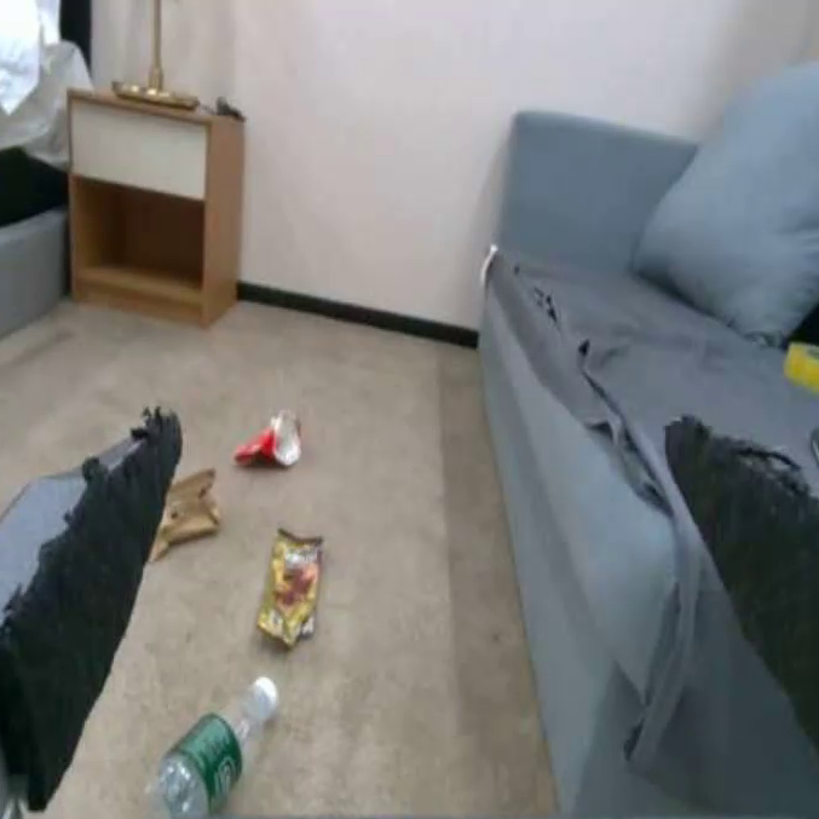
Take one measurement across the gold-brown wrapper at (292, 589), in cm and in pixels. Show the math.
True size: about 7.5 cm
Edges: (266, 584), (317, 594)
Apparent size = sqrt((317 - 266)^2 + (594 - 584)^2) = 52 px
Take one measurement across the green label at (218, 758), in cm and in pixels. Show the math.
True size: about 4.4 cm
Edges: (198, 770), (239, 748)
Apparent size = sqrt((239 - 198)^2 + (770 - 748)^2) = 47 px
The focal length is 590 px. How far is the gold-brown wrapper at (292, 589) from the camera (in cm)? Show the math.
Distance = focal length * true size / apparent size = 590 * 7.5 / 52 = 85.1 cm
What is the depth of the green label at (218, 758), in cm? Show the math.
Distance = focal length * true size / apparent size = 590 * 4.4 / 47 = 55.2 cm
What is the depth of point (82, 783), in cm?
59.3
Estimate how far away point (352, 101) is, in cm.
182.6
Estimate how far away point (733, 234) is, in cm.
120.2
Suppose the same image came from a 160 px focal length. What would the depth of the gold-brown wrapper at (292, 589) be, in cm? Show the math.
Distance = focal length * true size / apparent size = 160 * 7.5 / 52 = 23.1 cm
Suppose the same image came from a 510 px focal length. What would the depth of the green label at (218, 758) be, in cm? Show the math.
Distance = focal length * true size / apparent size = 510 * 4.4 / 47 = 47.7 cm
